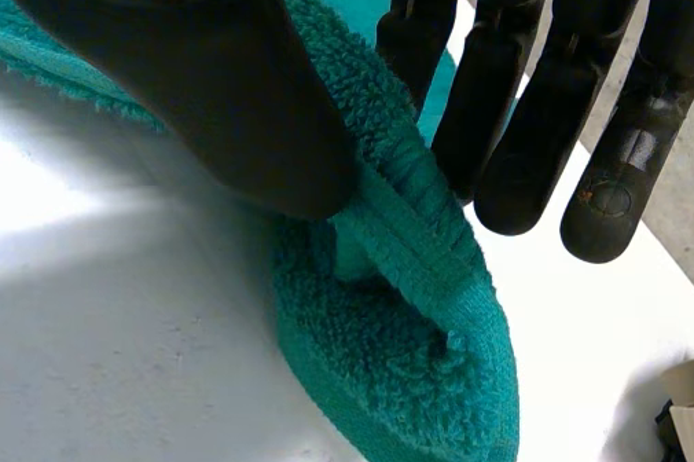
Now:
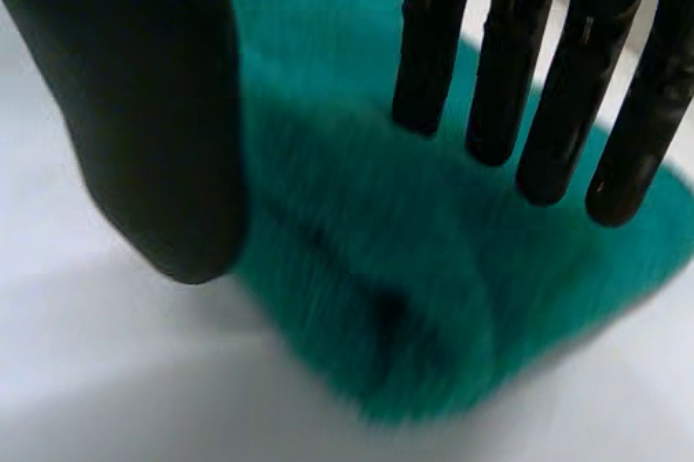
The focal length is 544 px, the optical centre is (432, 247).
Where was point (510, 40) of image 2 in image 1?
moved
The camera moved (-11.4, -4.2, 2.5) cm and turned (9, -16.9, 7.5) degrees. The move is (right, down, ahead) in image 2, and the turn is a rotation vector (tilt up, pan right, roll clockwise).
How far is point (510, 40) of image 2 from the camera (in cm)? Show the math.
Match in image 1: it moved, so can't triangulate
Estimated depth ≈ 13.7 cm
